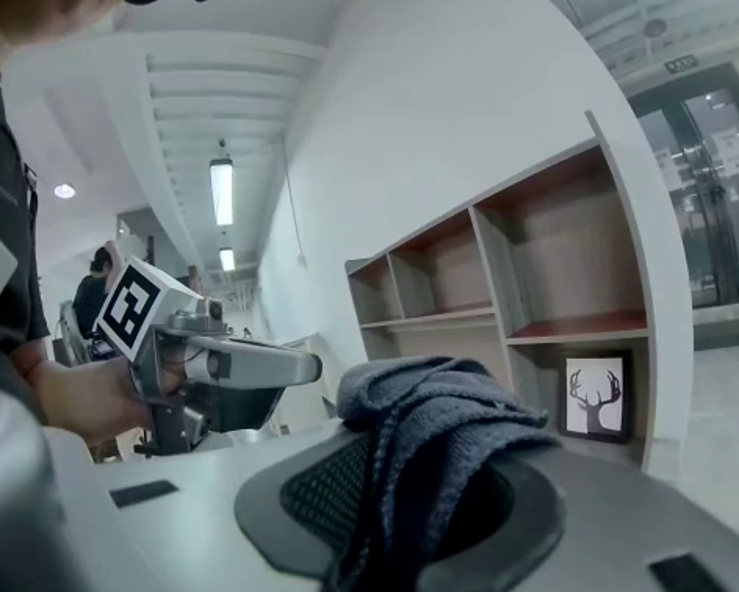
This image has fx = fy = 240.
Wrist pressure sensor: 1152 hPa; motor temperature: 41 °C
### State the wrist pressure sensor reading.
1152 hPa

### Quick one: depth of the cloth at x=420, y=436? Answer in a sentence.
The range from the camera to the cloth at x=420, y=436 is 7.5 centimeters.

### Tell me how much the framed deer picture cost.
I can't tell the price of the framed picture from a photo.

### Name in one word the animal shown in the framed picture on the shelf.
Deer

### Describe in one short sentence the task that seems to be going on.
Someone seems to be using hand-held grippers to handle a dark cloth.

